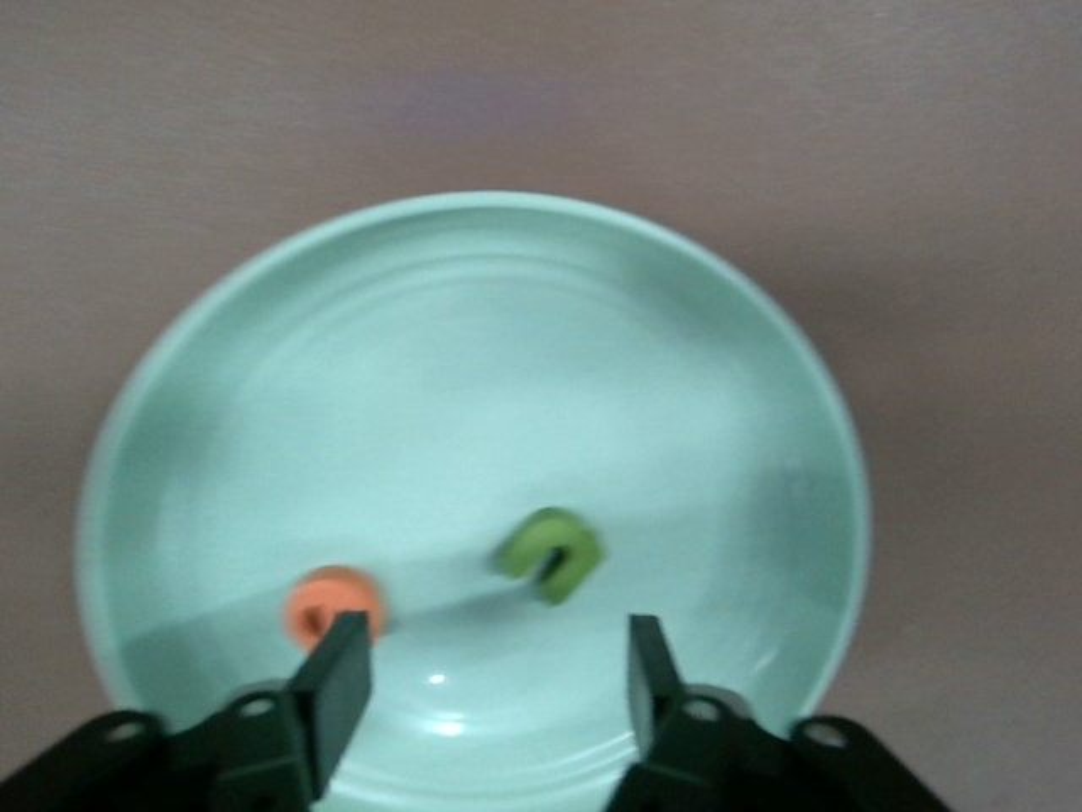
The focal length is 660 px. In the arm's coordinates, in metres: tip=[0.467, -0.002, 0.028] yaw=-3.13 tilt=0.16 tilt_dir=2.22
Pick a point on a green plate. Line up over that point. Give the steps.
Green plate: pixel (475, 212)
Going straight down, the gripper lands at: (497, 586)
Offset right in the image: about -0.003 m
Offset up in the image: about 0.105 m
Image right, in the arm's axes = (cos(yaw), sin(yaw)) = (cos(-3.13), sin(-3.13)) = (-1.000, -0.012)
Image up, in the arm's axes = (-sin(yaw), cos(yaw)) = (0.012, -1.000)
Move = offset right * image right + offset up * image up = -0.003 * (-1.000, -0.012) + 0.105 * (0.012, -1.000) = (0.004, -0.105) m
Target = tip + move = (0.467, -0.002) + (0.004, -0.105) = (0.471, -0.107) m
Length of the move = sqrt(0.004^2 + (-0.105)^2) = 0.105 m
Lined up before moving (within 0.02 m)? 0.105 >= 0.02, so no
